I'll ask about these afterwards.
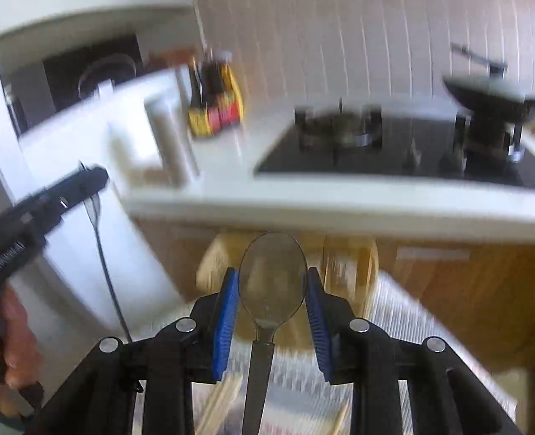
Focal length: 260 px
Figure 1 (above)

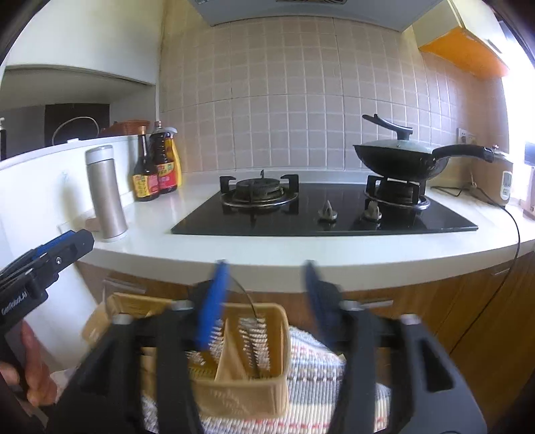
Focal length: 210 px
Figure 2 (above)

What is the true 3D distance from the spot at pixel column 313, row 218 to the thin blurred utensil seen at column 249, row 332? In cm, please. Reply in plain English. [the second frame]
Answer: Estimated: 29.6 cm.
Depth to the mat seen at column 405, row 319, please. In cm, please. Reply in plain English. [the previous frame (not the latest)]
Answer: The camera is 29.9 cm from the mat seen at column 405, row 319.
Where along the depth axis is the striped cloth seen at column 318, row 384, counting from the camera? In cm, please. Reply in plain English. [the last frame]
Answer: 18.5 cm from the camera.
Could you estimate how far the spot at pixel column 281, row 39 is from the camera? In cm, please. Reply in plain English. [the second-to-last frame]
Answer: I'd estimate 73.4 cm.
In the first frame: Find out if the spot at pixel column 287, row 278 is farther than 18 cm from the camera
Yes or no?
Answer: no
